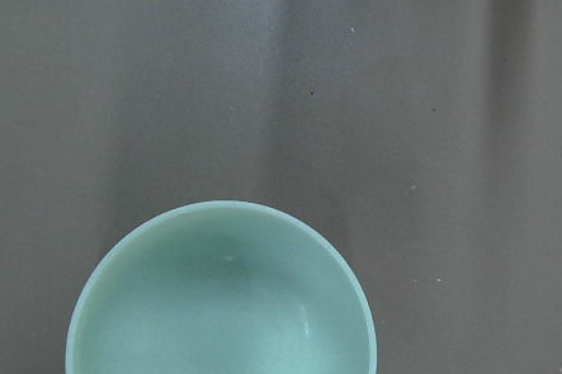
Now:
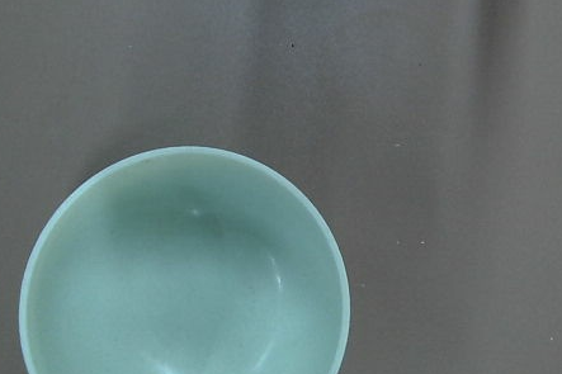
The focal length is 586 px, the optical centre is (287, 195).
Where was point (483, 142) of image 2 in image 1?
[495, 182]
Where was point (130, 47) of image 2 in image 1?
[157, 97]
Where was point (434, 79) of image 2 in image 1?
[447, 122]
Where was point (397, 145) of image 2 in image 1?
[413, 186]
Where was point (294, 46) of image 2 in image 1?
[314, 93]
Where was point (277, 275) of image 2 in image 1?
[304, 316]
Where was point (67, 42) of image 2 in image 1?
[97, 93]
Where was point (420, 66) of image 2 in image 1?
[433, 110]
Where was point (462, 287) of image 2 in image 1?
[477, 321]
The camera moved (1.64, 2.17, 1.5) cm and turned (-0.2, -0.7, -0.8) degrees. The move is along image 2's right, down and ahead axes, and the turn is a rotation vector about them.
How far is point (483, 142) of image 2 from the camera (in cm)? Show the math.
In image 1: (495, 182)
Lens distortion: small
Without the rotation = (495, 182) rotated by (0.2, 0.7, 0.8) degrees = (503, 183)
Parallax in y = 183 - 142 = 41 px
Pixels from centre = 183 - 195 = -12 px
Depth = (focal length * move down - pixels from centre * move ahead) / parallax = (586 * 2.17 - (-12) * 1.5) / 41 = (1271.62 - (-18)) / 41 = 1289.62 / 41 = 31.5 cm
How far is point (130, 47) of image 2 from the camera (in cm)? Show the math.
In image 1: (157, 97)
Lens distortion: small
Without the rotation = (157, 97) rotated by (0.2, 0.7, 0.8) degrees = (166, 93)
Parallax in y = 93 - 47 = 46 px
Pixels from centre = 93 - 195 = -102 px
Depth = (focal length * move down - pixels from centre * move ahead) / parallax = (586 * 2.17 - (-102) * 1.5) / 46 = (1271.62 - (-153)) / 46 = 1424.62 / 46 = 31.0 cm
